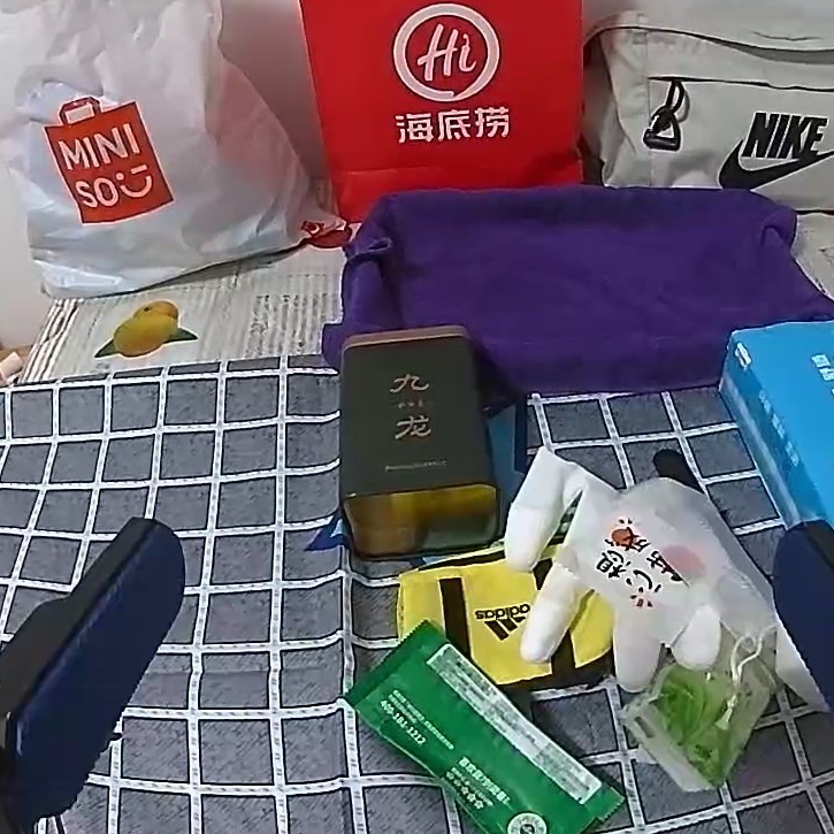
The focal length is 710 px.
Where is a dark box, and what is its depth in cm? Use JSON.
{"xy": [418, 482], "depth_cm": 33.8}
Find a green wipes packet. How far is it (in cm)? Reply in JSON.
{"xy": [533, 800], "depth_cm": 26.0}
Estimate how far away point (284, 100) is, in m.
0.689
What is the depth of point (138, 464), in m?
0.417
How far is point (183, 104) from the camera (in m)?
0.462
